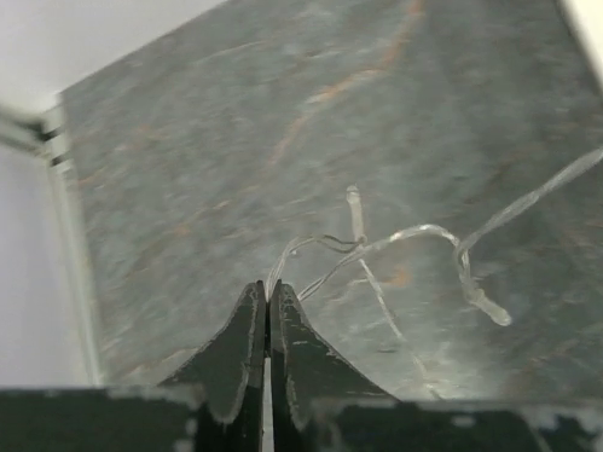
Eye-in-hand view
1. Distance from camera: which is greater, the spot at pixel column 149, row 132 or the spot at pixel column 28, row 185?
spot at pixel column 28, row 185
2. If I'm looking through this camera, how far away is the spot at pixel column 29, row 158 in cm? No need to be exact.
53
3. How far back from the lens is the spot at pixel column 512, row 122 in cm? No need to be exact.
35
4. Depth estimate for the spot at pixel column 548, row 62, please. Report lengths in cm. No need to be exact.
35
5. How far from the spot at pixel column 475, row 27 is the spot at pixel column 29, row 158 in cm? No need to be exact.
44
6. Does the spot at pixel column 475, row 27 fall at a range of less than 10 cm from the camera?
no
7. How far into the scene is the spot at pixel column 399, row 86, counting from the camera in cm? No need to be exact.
38
